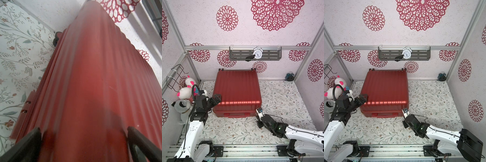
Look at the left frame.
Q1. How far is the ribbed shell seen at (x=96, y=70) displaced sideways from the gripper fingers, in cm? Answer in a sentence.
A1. The horizontal offset in the image from the tool tip to the ribbed shell seen at (x=96, y=70) is 1.3 cm to the right.

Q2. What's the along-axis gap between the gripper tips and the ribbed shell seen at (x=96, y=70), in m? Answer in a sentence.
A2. The fingertips would come level with the ribbed shell seen at (x=96, y=70) after a forward move of 0.053 m.

